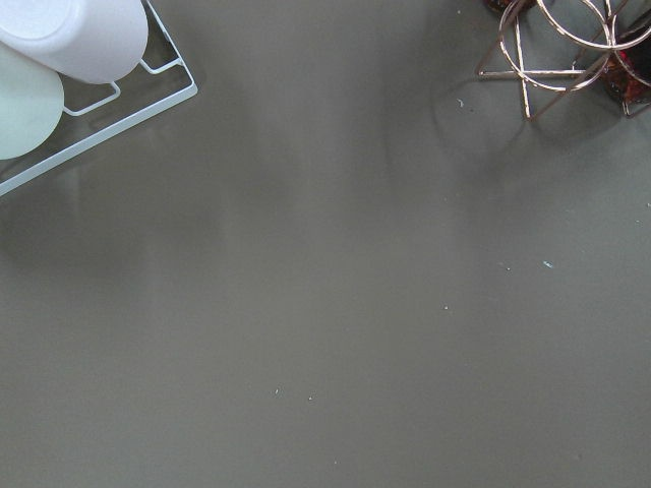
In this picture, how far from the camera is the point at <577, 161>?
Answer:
Close to 409mm.
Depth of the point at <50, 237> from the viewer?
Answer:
It's roughly 386mm from the lens.
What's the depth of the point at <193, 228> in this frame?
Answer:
Depth: 391mm.
